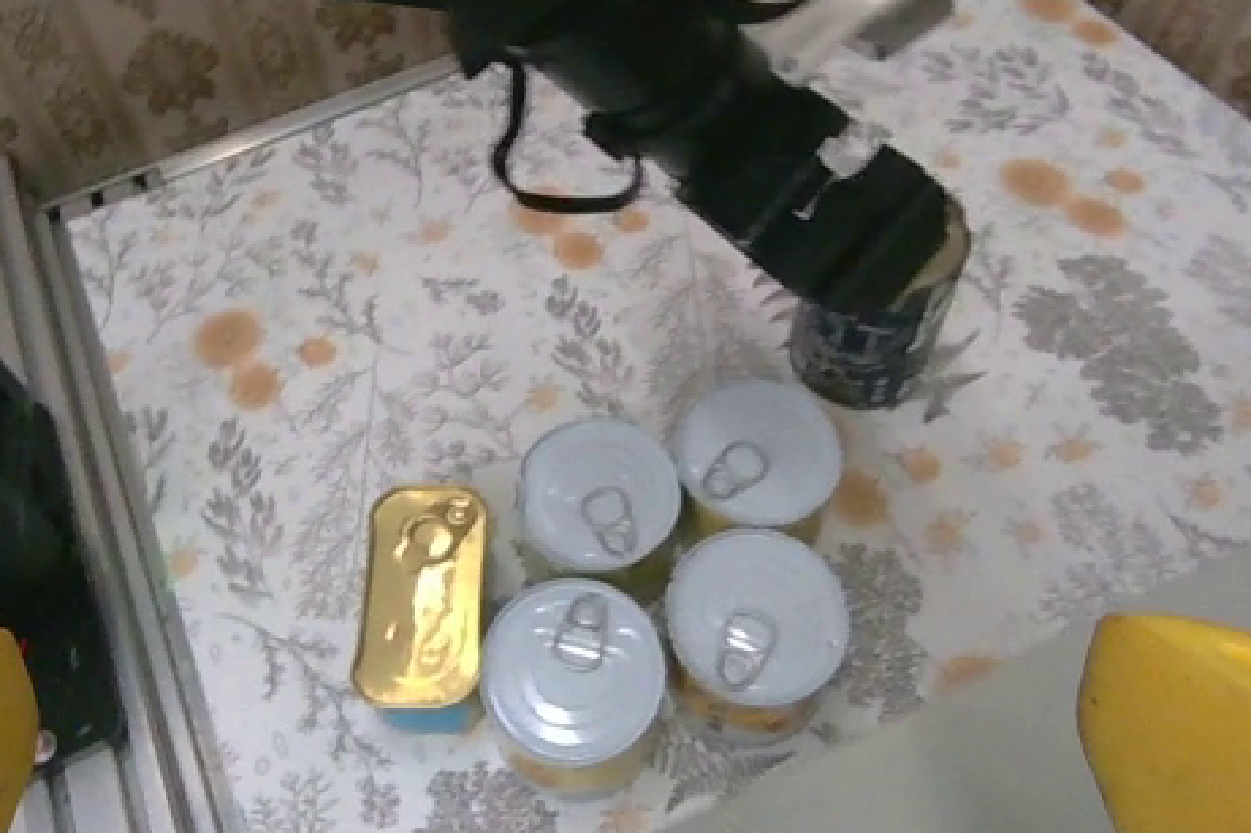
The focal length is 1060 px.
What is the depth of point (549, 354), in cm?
59.4
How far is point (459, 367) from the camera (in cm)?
59.3
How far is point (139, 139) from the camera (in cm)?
76.5
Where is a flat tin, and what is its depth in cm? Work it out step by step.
Location: (416, 595)
Endpoints: (413, 711), (432, 487)
Apparent span = √((432 - 413)² + (711 - 487)²) = 225 px
True span ≈ 9.8 cm
Distance from the camera = focal length · true span / apparent span = 1060 · 9.8 / 225 = 46.2 cm
